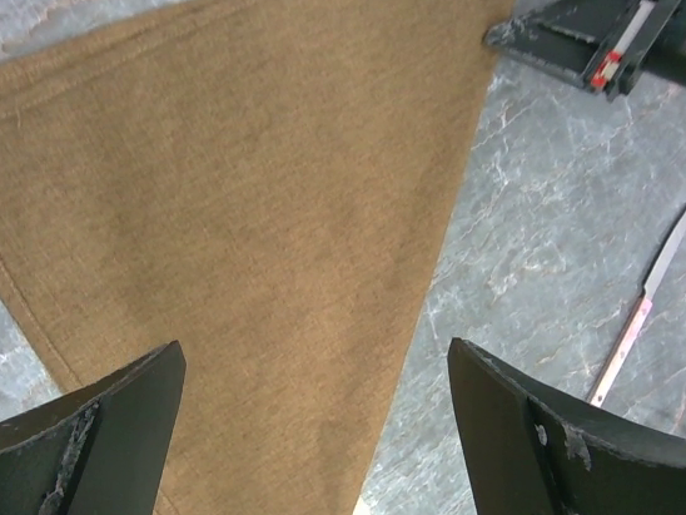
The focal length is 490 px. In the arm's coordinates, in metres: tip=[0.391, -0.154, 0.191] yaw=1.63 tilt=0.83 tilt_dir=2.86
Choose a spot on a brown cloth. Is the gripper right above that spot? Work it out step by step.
Brown cloth: at (222, 173)
Where the gripper would land: (221, 290)
Offset right in the picture: about 0.001 m
Offset up in the picture: about 0.073 m
Picture right, in the arm's axes = (cos(yaw), sin(yaw)) = (cos(1.63), sin(1.63)) = (-0.059, 0.998)
Picture up, in the arm's axes = (-sin(yaw), cos(yaw)) = (-0.998, -0.059)
Move = offset right * picture right + offset up * picture up = 0.001 * (-0.059, 0.998) + 0.073 * (-0.998, -0.059) = (-0.073, -0.003) m
Goal = tip + move = (0.391, -0.154) + (-0.073, -0.003) = (0.318, -0.157) m
Distance to move = sqrt((-0.073)^2 + (-0.003)^2) = 0.073 m
Lined up (within 0.02 m)? 0.073 >= 0.02, so no
